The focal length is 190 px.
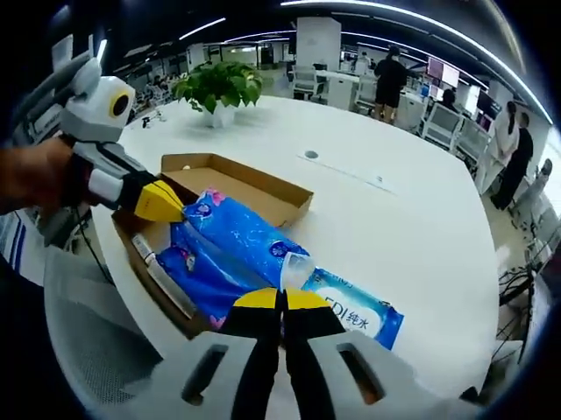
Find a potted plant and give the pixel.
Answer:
[219, 87]

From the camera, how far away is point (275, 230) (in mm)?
141

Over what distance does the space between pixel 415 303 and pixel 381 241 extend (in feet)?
0.468

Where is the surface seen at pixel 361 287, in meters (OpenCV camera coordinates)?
(0.131, 0.132, 0.262)

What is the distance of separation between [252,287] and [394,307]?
0.849 ft

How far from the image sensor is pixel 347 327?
0.192 meters

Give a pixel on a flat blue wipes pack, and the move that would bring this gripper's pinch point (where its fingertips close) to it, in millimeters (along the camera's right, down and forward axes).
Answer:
(359, 315), offset (94, 91, 74)

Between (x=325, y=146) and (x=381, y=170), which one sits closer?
(x=381, y=170)

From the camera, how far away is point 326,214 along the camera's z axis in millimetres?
372

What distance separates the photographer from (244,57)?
448.0cm

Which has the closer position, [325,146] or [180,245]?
[180,245]

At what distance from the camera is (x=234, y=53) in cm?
442.5

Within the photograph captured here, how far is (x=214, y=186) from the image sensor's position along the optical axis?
0.352 meters

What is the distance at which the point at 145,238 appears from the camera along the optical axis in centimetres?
30.0

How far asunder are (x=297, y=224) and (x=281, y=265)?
0.765 ft

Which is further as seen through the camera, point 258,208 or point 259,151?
point 259,151

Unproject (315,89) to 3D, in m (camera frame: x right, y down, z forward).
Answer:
(0.598, -2.082, 2.759)

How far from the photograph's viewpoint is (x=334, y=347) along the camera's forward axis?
4.9 cm

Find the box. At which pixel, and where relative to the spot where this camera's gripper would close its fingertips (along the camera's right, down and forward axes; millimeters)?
[254, 179], offset (-71, -117, 282)

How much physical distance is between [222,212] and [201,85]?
2.108 ft
